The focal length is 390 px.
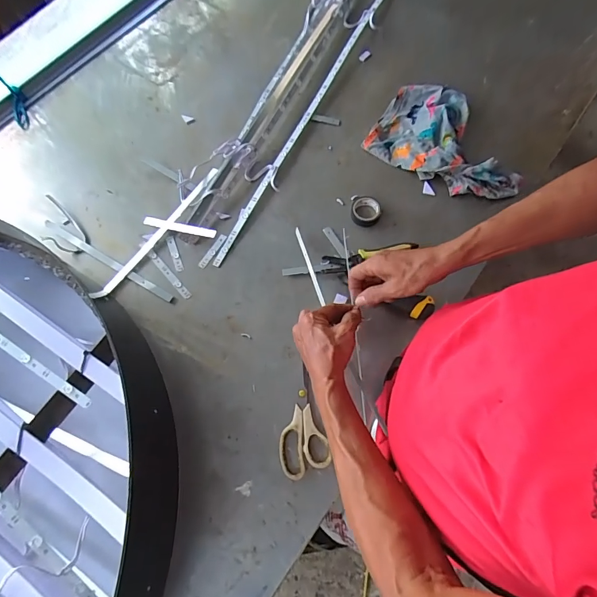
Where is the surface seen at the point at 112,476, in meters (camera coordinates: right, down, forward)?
(-0.248, 0.236, 0.512)

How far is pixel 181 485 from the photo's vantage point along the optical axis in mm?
563

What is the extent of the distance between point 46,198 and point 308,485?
0.708 meters

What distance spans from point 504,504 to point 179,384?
475mm

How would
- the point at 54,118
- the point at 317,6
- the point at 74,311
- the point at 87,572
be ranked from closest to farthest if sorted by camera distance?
the point at 87,572 < the point at 74,311 < the point at 54,118 < the point at 317,6

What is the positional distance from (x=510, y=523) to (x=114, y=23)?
3.927 ft

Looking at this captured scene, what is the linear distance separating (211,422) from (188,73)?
74.5cm

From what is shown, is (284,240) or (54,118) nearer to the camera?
(284,240)

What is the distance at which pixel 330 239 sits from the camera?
27.84 inches

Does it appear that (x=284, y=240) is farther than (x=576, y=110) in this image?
No

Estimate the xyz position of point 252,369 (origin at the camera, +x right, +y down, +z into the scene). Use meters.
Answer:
(-0.075, 0.115, 0.628)

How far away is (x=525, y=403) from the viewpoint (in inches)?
11.81

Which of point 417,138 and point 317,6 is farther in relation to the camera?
point 317,6

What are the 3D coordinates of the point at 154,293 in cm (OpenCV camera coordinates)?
(-25.4, -0.9, 67.9)

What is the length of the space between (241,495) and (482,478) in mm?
366

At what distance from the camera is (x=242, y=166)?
74.6 cm

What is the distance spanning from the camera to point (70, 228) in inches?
28.46

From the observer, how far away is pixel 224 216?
72.9 centimetres

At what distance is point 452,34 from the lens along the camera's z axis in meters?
0.994

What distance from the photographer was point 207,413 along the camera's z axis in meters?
0.605

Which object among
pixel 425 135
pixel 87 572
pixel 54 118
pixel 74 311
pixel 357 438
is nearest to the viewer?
pixel 357 438

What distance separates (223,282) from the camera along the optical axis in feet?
2.230

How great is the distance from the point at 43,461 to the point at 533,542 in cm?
54.5
